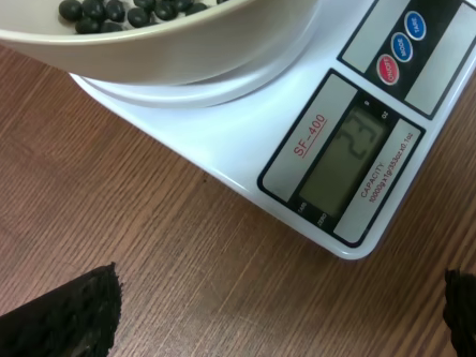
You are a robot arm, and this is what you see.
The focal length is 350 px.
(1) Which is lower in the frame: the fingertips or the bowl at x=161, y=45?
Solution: The fingertips
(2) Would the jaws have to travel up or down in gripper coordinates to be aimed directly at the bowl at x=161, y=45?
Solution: Up
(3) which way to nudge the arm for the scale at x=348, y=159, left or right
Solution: Right
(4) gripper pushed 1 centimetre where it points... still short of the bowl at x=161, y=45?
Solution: Yes
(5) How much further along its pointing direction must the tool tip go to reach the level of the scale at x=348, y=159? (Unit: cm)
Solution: 7.8 centimetres
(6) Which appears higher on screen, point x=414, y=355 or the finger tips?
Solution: The finger tips
